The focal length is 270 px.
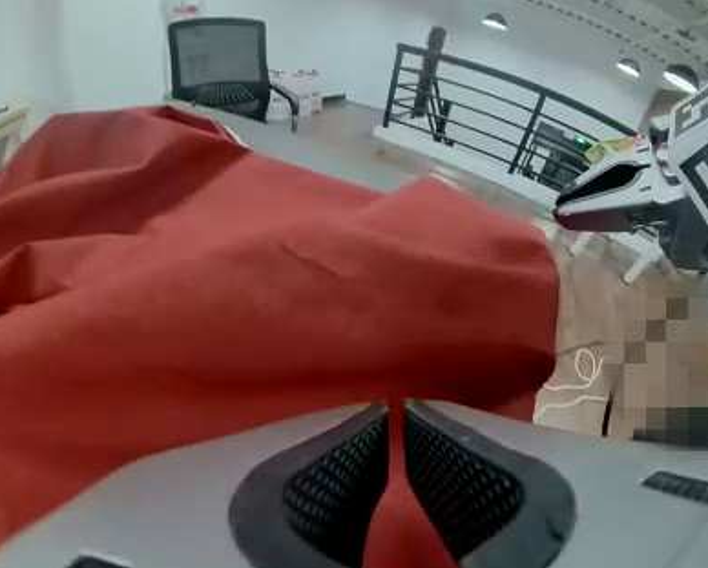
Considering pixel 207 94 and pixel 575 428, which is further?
pixel 207 94

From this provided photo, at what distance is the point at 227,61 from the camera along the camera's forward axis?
1.058 m

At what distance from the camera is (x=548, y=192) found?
2.246 m

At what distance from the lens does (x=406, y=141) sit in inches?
103.52

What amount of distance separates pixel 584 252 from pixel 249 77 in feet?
8.314

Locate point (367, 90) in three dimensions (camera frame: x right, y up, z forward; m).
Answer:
(0.139, 3.237, 3.995)

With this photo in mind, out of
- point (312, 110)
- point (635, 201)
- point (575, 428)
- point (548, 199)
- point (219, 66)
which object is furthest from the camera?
point (312, 110)

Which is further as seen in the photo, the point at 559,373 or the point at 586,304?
the point at 586,304

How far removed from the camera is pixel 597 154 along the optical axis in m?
1.548

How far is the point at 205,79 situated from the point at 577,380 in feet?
7.327

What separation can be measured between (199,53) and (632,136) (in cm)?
308.1

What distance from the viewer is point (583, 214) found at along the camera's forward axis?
192 millimetres

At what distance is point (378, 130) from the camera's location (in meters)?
2.683

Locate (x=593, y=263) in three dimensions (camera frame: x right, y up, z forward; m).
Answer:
(1.787, 0.118, 1.602)

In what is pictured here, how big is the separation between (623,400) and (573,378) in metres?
0.313

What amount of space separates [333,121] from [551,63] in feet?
15.740

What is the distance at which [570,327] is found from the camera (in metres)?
1.192

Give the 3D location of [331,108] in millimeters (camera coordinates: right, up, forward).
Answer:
(-377, 2384, 3376)

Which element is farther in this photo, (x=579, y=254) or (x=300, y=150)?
(x=579, y=254)

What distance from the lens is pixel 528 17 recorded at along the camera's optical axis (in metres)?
3.207

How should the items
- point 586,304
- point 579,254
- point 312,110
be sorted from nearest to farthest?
point 586,304 → point 579,254 → point 312,110

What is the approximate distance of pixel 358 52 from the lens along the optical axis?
10.801 ft

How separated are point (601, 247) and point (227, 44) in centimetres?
297.4
